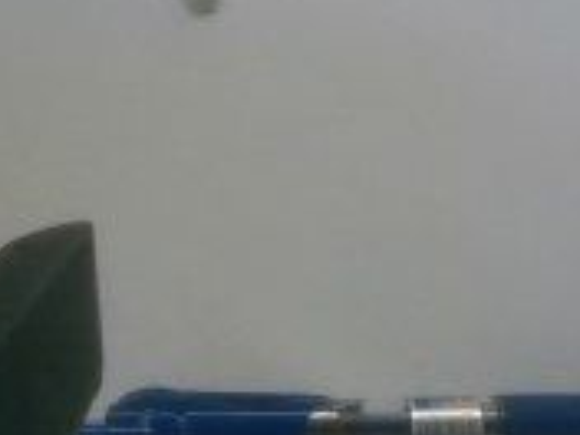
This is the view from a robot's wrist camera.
What distance is the blue pen at x=367, y=423 from the camera at?
[1] 60mm
[2] 38mm
[3] 97mm
[4] 155mm
Answer:
4
Estimate depth: the spot at x=380, y=281.
[1] 200mm
[2] 99mm
Answer:
1
Which object, the spot at x=97, y=24 or the spot at x=97, y=156, has more distance to the camera?
[1] the spot at x=97, y=156
[2] the spot at x=97, y=24
Answer:
2
Is the separation between the spot at x=413, y=31 and the camera under 100mm?
[1] Yes
[2] No
Answer:
2
How far is the spot at x=258, y=163 from where the picture was taken?
[1] 485mm
[2] 236mm
[3] 2044mm
[4] 996mm
Answer:
2
Could you work out the distance between the blue pen at x=367, y=423 and the spot at x=222, y=252?
[1] 51mm
[2] 72mm
Answer:
2
